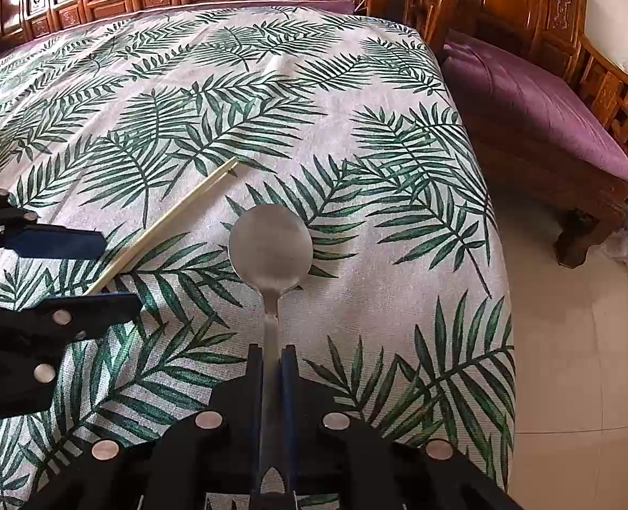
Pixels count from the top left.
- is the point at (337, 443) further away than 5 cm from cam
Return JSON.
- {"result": true}
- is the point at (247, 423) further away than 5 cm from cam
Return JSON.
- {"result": true}
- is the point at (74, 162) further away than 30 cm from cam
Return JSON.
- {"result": false}
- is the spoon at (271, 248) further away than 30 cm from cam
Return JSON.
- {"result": false}
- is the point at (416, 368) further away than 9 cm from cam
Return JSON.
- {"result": true}
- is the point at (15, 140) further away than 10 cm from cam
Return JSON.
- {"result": true}
